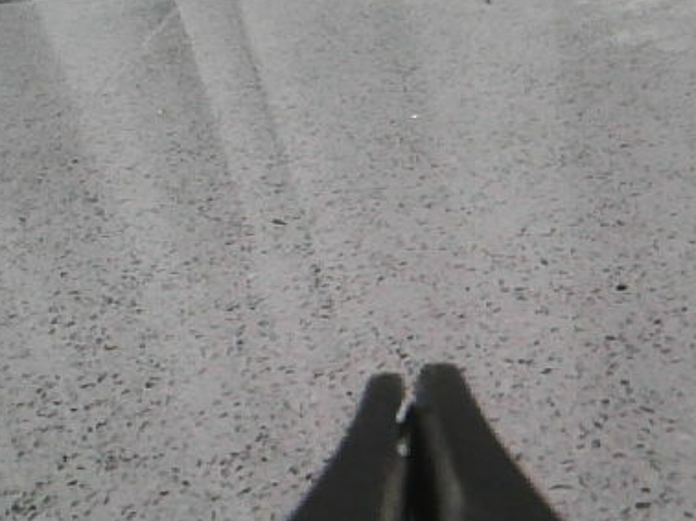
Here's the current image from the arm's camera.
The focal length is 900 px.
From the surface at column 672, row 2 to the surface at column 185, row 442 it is thirty-seven centimetres.
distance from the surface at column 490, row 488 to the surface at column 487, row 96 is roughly thirty-four centimetres
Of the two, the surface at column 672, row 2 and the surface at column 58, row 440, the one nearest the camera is the surface at column 58, row 440.
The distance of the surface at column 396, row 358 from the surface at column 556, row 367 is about four centimetres.
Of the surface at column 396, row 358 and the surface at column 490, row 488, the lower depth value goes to the surface at column 490, row 488.
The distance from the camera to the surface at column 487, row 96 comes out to forty centimetres.
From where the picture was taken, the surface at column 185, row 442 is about twenty-four centimetres away.
